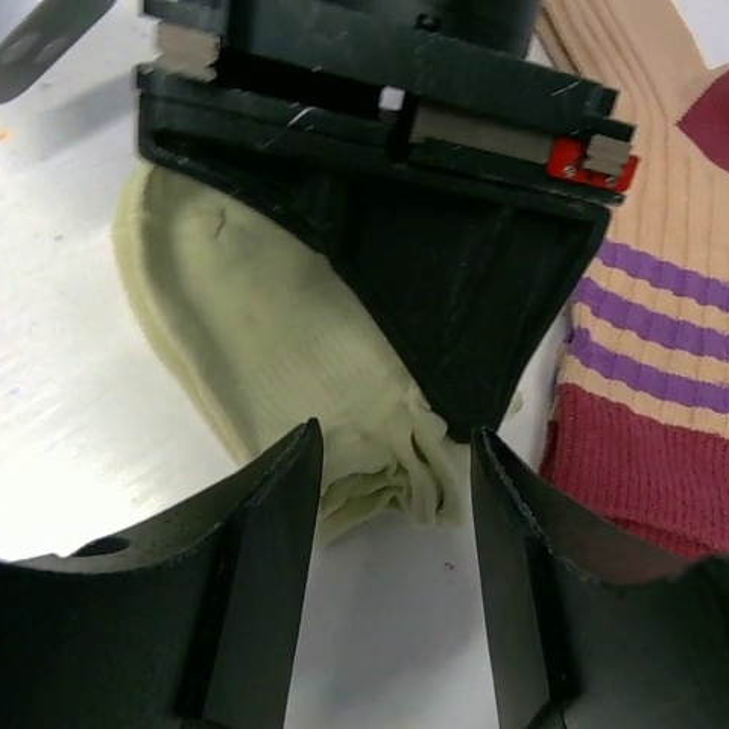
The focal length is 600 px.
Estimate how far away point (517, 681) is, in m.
0.080
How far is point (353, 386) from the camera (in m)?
0.180
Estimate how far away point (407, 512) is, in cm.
17.9
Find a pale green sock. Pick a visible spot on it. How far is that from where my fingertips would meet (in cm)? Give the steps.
Where the fingertips would meet: pixel (394, 439), depth ≈ 14.9 cm
Pale green sock: pixel (266, 340), depth ≈ 17.7 cm
Ahead = object depth - fingertip depth = 17.7 - 14.9 = 2.8 cm
Right of the fingertips ≈ -3.9 cm
Down from the fingertips ≈ -2.6 cm
Straight-line distance = √(ahead² + right² + down²) = √(2.8² + (-3.9)² + (-2.6)²) = 5.5 cm
